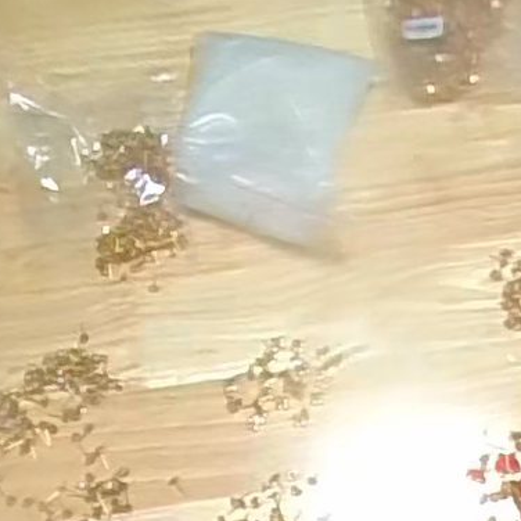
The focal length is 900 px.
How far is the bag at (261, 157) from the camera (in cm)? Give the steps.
Edge pixels: (294, 41), (249, 233)
Physical size ≈ 13.9 cm
Size in pixels = sqrt((294 - 249)^2 + (233 - 41)^2) = 197 px
Distance from the camera = focal length * physical size / size in pixels = 900 * 13.9 / 197 = 63.5 cm
